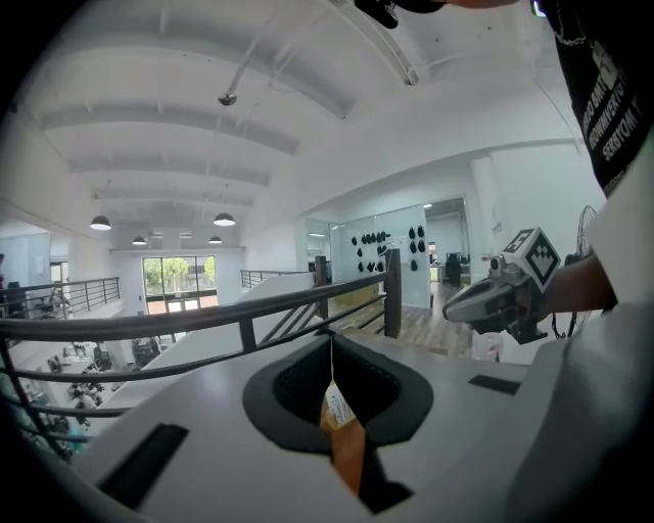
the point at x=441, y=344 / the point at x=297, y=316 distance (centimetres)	218
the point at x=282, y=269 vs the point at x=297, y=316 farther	point at x=282, y=269
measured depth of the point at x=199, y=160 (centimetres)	268
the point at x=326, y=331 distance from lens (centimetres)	247
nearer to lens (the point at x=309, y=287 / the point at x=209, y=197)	point at x=309, y=287
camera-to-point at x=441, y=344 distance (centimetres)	164
